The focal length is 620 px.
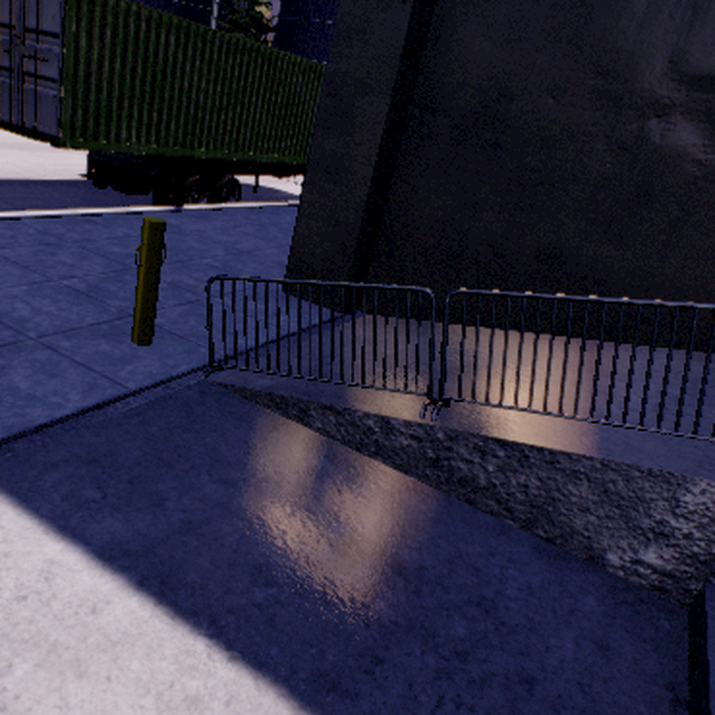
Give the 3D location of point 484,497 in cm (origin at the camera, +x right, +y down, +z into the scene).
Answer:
(89, 102, 457)

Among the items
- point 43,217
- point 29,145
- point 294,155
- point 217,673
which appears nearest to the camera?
point 217,673

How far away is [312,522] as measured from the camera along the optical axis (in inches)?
156

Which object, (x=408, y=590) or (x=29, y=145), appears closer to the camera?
(x=408, y=590)

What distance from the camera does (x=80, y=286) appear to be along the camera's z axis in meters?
6.82

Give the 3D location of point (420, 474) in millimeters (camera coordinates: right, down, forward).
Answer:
(455, 899, 4758)

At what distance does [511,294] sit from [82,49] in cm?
869

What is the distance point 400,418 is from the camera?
4722 mm

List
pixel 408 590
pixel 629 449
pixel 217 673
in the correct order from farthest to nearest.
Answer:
pixel 629 449, pixel 408 590, pixel 217 673

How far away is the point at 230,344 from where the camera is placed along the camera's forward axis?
6293mm

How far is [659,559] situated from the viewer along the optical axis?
4146mm

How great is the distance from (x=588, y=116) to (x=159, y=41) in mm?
7776

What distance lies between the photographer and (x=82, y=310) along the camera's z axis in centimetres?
620

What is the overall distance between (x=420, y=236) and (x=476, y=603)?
17.3ft

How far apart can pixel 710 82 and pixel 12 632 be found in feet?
24.1

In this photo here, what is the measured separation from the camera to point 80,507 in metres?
3.51

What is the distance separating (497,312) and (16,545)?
6058 millimetres

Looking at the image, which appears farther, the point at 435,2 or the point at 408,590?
the point at 435,2

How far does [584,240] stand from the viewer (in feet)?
23.7

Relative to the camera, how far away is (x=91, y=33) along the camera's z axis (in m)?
9.62

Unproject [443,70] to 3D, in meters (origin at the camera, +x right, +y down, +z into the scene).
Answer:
(0.95, -3.32, 7.45)

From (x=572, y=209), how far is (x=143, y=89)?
26.0 feet

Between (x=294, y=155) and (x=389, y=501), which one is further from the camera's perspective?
(x=294, y=155)
